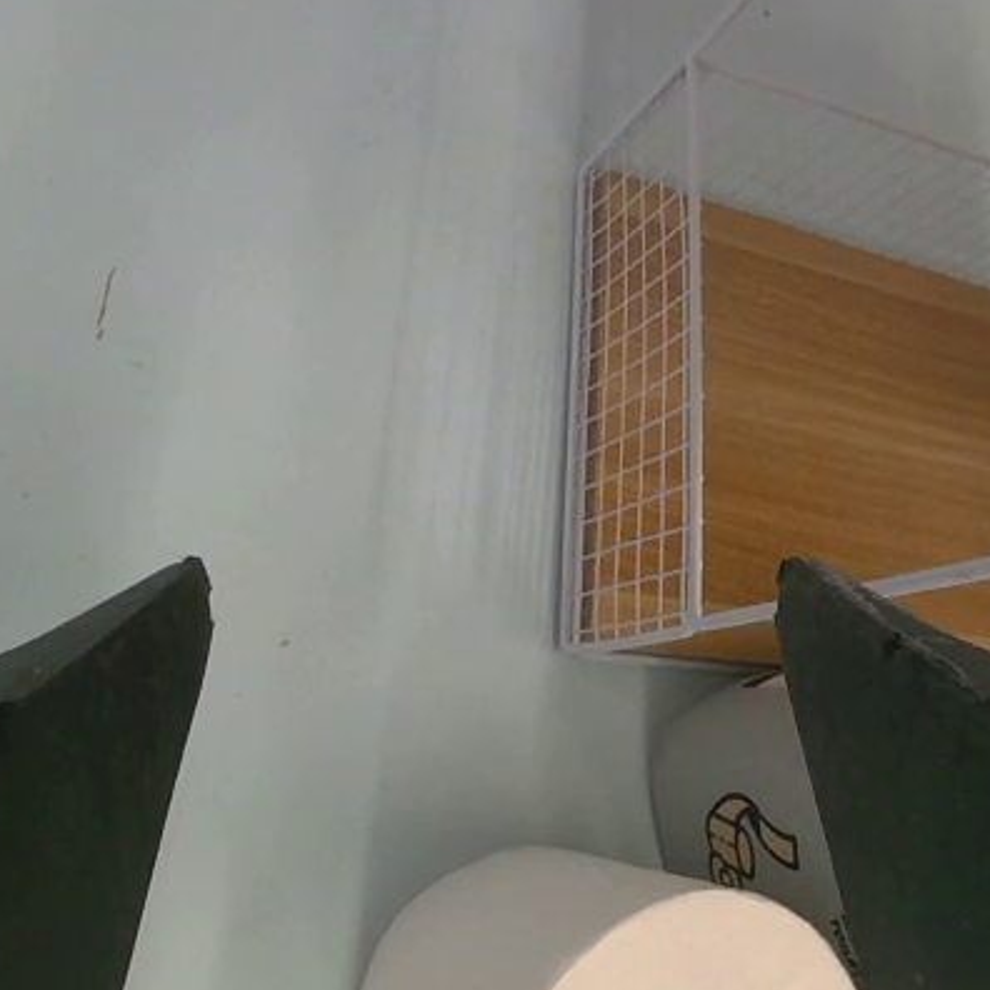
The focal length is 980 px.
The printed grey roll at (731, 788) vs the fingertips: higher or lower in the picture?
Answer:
lower
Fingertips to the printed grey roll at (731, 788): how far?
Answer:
0.193 metres
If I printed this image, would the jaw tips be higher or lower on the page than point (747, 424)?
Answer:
lower
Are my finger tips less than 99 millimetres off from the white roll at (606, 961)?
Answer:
no
